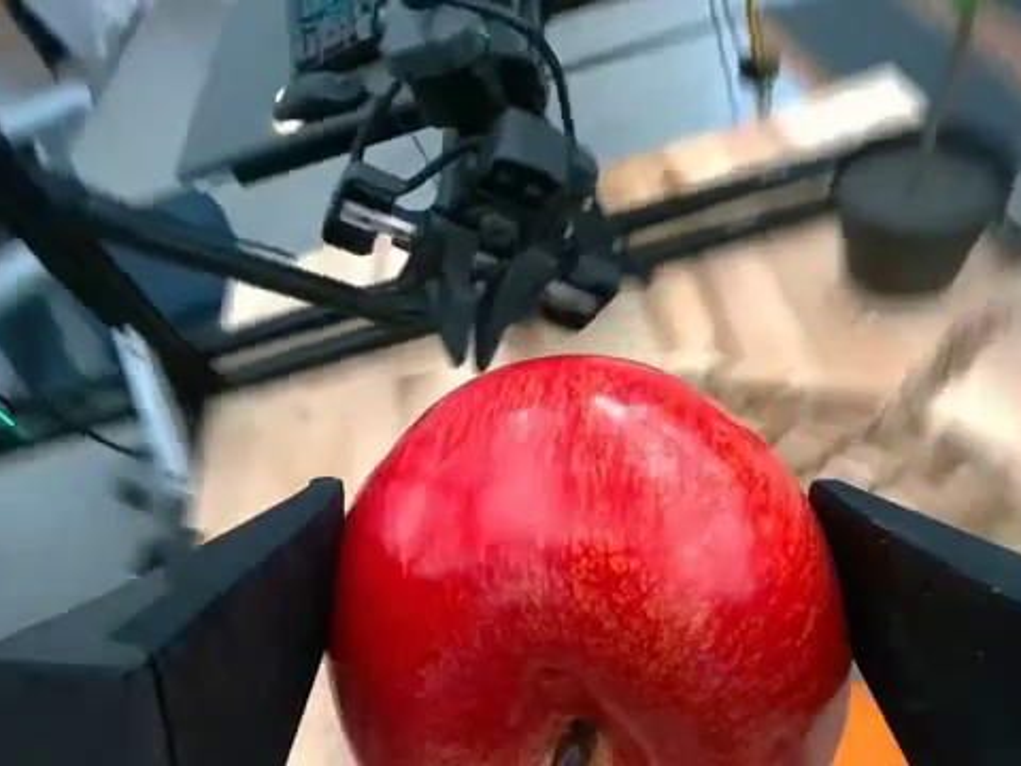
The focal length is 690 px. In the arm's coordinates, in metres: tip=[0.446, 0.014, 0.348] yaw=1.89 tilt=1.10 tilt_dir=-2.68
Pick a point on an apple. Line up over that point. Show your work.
Apple: pixel (592, 615)
Where the gripper would land: (588, 503)
Gap right in the image ≈ 0.003 m
Gap up in the image ≈ -0.026 m
Image right, in the arm's axes = (cos(yaw), sin(yaw)) = (cos(1.89), sin(1.89)) = (-0.314, 0.949)
Image up, in the arm's axes = (-sin(yaw), cos(yaw)) = (-0.949, -0.314)
Move = gap right · image right + gap up · image up = 0.003 · (-0.314, 0.949) + (-0.026) · (-0.949, -0.314) = (0.024, 0.011) m
Goal = tip + move = (0.446, 0.014) + (0.024, 0.011) = (0.470, 0.025) m
Length of the move = √(0.024² + 0.011²) = 0.026 m
Lined up before moving (within 0.02 m)? 0.026 ≥ 0.02, so no
